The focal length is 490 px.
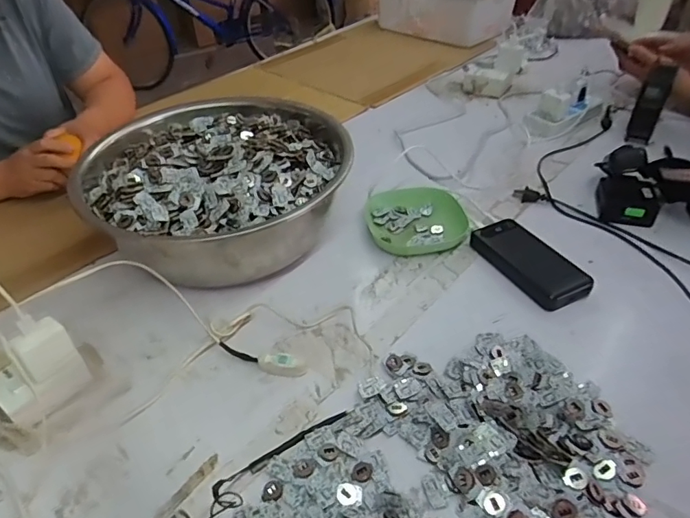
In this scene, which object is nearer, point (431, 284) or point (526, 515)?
point (526, 515)

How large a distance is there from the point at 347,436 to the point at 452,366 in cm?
14.4

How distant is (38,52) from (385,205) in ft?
2.526

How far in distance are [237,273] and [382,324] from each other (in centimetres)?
19.4

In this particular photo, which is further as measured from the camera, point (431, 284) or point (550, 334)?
point (431, 284)

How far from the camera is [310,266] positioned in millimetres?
681

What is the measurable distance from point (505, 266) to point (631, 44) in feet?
2.373

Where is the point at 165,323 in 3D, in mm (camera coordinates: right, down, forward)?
(-234, 84, 625)

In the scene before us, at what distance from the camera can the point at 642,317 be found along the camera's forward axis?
2.053ft

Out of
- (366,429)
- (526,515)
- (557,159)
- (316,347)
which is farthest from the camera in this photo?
(557,159)

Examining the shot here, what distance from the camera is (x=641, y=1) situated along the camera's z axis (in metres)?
1.495

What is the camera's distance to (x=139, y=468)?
0.472 metres

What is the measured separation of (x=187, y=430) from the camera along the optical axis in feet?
1.644

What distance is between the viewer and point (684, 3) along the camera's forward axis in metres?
1.530

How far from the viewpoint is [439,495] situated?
1.452ft

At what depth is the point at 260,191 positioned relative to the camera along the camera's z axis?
603mm

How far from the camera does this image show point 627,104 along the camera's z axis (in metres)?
1.016

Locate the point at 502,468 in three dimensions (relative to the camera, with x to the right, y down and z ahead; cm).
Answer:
(14.0, 18.8, 44.6)

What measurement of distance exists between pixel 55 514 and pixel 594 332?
0.593 m

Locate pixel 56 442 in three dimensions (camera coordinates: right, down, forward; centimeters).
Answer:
(-30.0, 19.1, 49.2)

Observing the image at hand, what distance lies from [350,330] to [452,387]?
139 mm

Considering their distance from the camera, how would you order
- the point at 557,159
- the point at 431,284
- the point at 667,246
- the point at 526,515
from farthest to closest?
1. the point at 557,159
2. the point at 667,246
3. the point at 431,284
4. the point at 526,515
